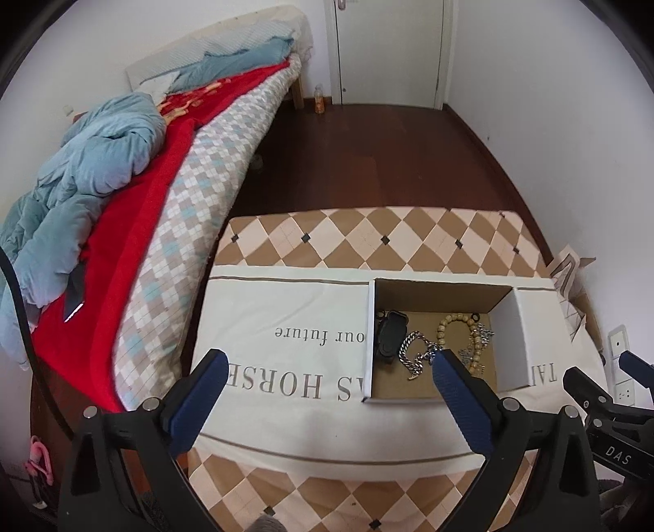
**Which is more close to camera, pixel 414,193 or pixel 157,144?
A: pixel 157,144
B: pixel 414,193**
A

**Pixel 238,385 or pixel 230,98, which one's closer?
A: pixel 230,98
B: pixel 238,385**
B

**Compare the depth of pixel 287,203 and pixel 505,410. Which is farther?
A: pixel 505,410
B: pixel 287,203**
B

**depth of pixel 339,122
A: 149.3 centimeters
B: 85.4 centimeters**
A

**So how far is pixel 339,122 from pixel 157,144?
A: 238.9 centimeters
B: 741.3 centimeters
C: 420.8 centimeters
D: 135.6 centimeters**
D

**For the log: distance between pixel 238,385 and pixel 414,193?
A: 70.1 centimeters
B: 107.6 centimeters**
B

